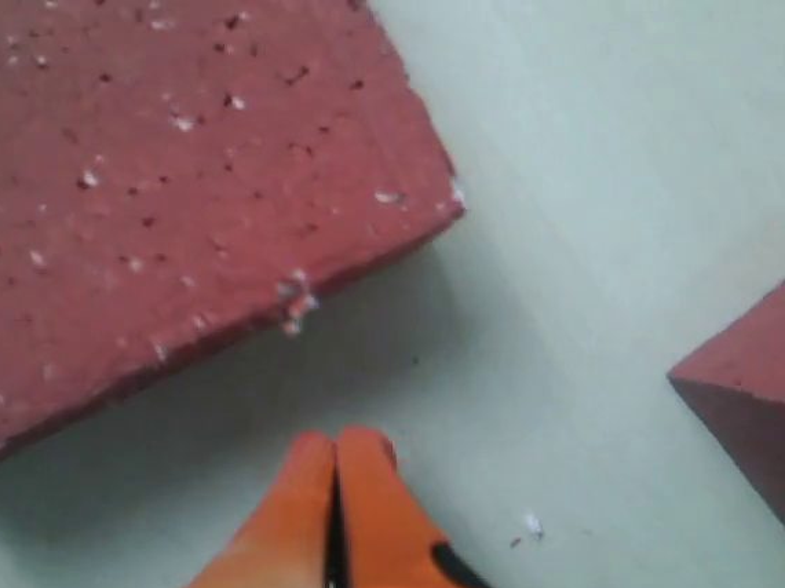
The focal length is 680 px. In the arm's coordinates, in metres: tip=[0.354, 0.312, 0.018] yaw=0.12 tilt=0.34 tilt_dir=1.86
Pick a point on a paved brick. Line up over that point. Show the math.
Paved brick: at (744, 393)
Going straight down, the gripper lands at: (345, 444)
Error right in the picture ≈ 0.071 m
Error up in the picture ≈ 0.017 m
Picture right, in the arm's axes = (cos(yaw), sin(yaw)) = (cos(0.12), sin(0.12)) = (0.993, 0.120)
Picture up, in the arm's axes = (-sin(yaw), cos(yaw)) = (-0.120, 0.993)
Move = error right × picture right + error up × picture up = 0.071 × (0.993, 0.120) + 0.017 × (-0.120, 0.993) = (0.068, 0.025) m
Target = tip + move = (0.354, 0.312) + (0.068, 0.025) = (0.422, 0.337) m
Distance to move = √(0.068² + 0.025²) = 0.072 m
Lined up to begin with (within 0.02 m)? 0.072 ≥ 0.02, so no
